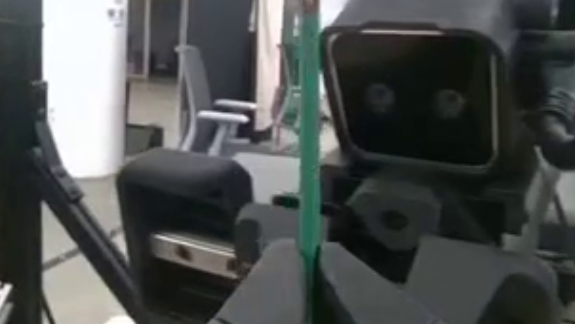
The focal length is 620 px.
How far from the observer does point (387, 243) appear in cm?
17.6

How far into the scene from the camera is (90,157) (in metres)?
4.340

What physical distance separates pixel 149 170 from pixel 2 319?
16.85 inches

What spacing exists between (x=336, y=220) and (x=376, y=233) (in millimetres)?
12

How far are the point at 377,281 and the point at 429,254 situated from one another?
0.062 meters

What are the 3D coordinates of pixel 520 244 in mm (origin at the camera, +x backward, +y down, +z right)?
(-182, 23, 66)

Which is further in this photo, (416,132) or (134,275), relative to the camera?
(134,275)

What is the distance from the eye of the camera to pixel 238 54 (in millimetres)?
3961

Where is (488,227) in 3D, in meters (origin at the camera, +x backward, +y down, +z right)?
(-0.174, 0.018, 0.054)

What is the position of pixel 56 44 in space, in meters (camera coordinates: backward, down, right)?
(-4.112, -0.792, -1.569)

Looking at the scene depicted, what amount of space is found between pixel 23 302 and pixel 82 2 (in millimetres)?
3967

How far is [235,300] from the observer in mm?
81

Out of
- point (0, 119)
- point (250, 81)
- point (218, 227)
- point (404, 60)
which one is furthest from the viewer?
point (250, 81)

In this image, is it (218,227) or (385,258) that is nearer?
(385,258)

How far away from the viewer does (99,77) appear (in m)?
4.285

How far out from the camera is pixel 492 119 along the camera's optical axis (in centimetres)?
16.3

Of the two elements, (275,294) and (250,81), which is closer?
(275,294)

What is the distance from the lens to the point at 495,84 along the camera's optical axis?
0.514 feet

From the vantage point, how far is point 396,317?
77 mm

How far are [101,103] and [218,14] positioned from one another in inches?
42.70

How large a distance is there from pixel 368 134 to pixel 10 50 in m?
0.420

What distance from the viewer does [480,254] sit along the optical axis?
5.68 inches

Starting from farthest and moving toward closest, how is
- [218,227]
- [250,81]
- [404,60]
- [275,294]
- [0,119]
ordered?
[250,81] > [0,119] > [218,227] > [404,60] > [275,294]
